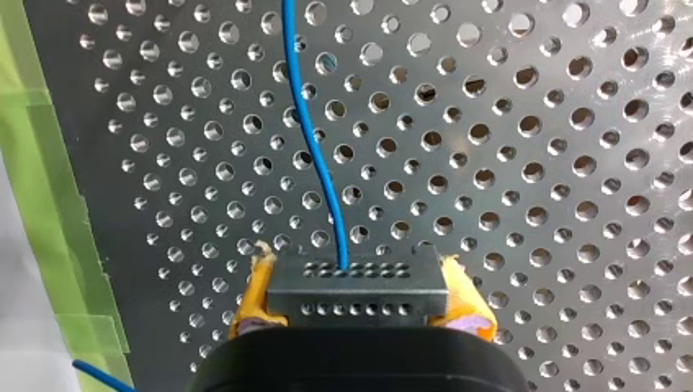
[request] Point x=301, y=191 closer than 400 millimetres to the lens? Yes or no?
[reply] yes
[request] Point x=183, y=226 — depth? Report lengths in millimeters. Just the number.
[reply] 254
[request] Let me know the depth of point x=254, y=229. Report lengths in millimeters. Just the number.
[reply] 247
[request] Please tell me the depth of point x=520, y=69 as seen from the camera. Report lengths in millimeters. Just the number.
[reply] 200
[request] Quick check: how far is point x=391, y=93 from point x=187, y=167? Report lengths in millimeters. Just the number.
[reply] 106
[request] Checking: how far is point x=628, y=327 from point x=183, y=226? Report lengths in millimeters. Just the number.
[reply] 220
[request] What's the distance between point x=301, y=191 and point x=520, y=69? Report lengths in millimeters. Just the number.
[reply] 110
